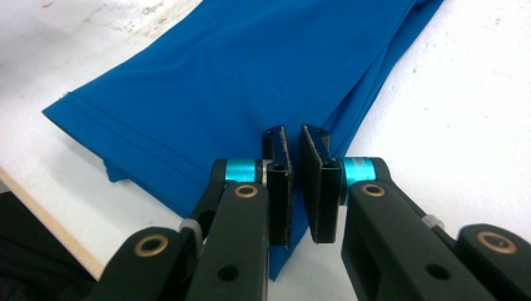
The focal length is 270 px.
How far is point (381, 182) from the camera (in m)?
0.081
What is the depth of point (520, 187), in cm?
10.9
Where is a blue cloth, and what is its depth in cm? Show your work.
Position in the image: (262, 64)
Edge pixels: (88, 149), (431, 17)
Size in pixels = sqrt((431 - 88)**2 + (149 - 17)**2) = 368 px
Real size ~ 21.8 cm
Depth = focal length * real size / size in pixels = 270 * 21.8 / 368 = 16.0 cm
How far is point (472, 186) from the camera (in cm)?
11.3
